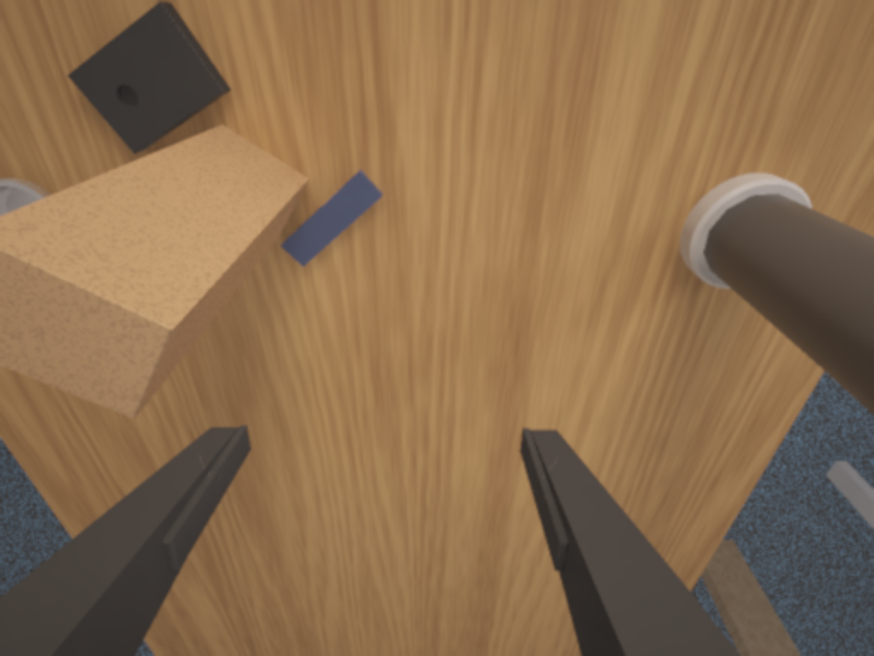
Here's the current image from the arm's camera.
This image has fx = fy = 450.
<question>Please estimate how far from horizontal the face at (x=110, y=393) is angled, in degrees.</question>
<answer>0 deg</answer>
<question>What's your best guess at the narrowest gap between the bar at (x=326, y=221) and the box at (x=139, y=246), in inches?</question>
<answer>0.2 inches</answer>
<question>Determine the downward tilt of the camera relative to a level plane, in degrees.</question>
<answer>57 deg</answer>
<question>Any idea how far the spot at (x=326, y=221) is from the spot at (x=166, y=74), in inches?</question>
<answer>5.4 inches</answer>
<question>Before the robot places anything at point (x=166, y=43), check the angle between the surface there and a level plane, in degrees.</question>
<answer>0 deg</answer>
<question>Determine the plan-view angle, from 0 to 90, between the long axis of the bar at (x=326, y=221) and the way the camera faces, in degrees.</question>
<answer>50 deg</answer>
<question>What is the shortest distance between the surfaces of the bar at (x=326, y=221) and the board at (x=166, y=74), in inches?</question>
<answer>3.7 inches</answer>
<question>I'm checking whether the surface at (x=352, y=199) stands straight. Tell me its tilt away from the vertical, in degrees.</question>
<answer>90 deg</answer>
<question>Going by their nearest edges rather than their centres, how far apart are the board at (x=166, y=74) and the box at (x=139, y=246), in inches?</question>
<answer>0.5 inches</answer>
